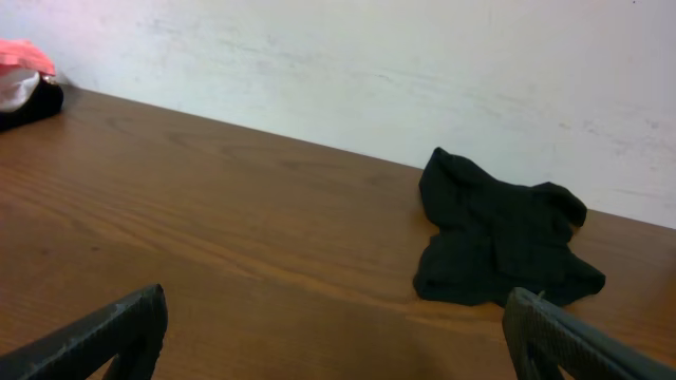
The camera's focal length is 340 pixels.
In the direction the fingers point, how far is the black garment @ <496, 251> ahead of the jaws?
248 millimeters

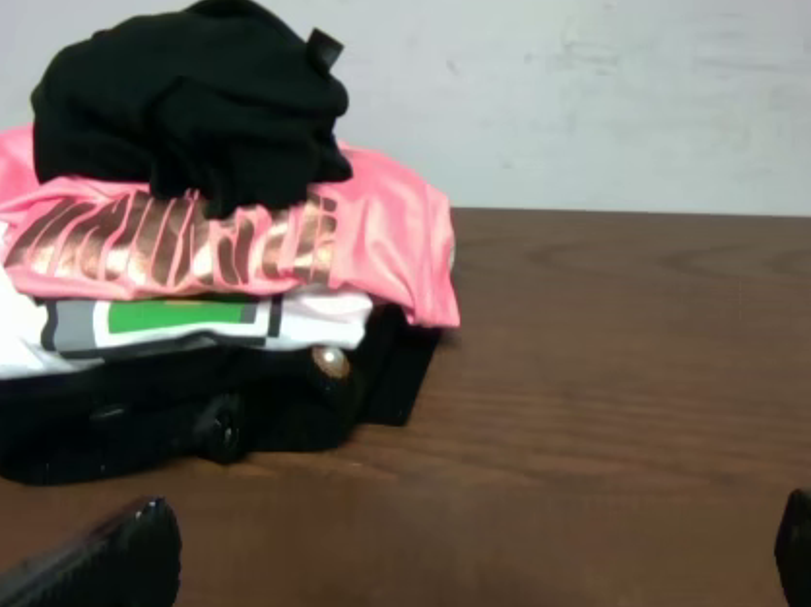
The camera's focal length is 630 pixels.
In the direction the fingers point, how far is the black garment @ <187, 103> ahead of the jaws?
232 millimeters

